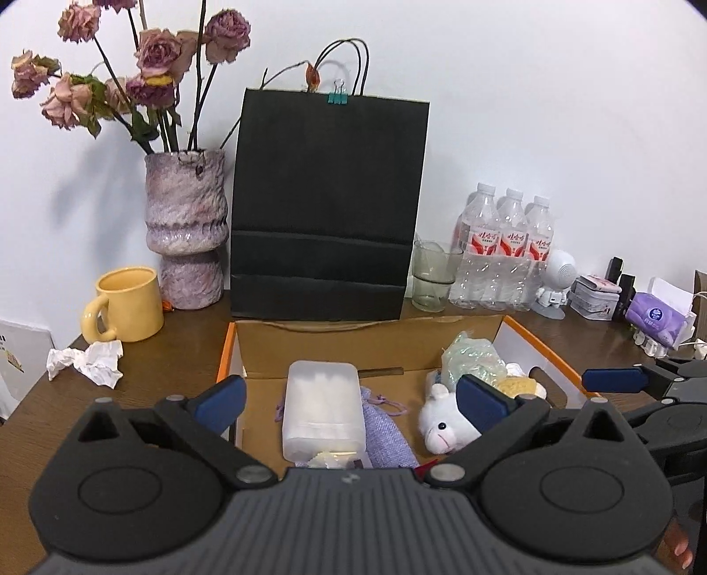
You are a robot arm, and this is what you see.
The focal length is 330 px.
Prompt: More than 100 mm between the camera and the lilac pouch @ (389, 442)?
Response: yes

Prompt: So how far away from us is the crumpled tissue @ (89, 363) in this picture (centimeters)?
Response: 29.1 cm, roughly.

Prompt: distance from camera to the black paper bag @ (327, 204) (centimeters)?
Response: Close to 42.9 cm.

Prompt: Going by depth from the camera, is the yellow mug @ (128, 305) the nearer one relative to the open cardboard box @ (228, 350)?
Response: no

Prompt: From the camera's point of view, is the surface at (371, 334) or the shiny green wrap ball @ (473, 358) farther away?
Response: Farther: the surface at (371, 334)

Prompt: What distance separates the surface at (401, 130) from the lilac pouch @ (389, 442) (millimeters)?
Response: Close to 368 mm.

